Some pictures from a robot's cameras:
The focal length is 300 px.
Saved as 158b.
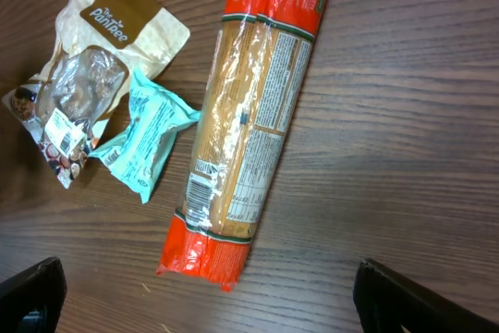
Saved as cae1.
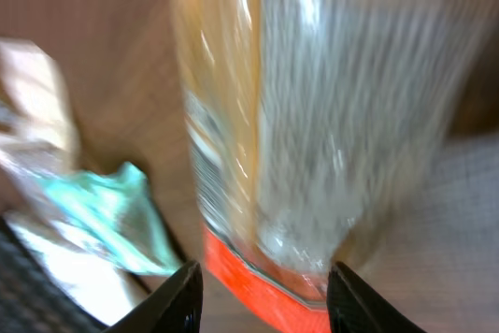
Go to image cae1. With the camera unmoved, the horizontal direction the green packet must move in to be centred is right.
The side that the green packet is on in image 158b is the left.
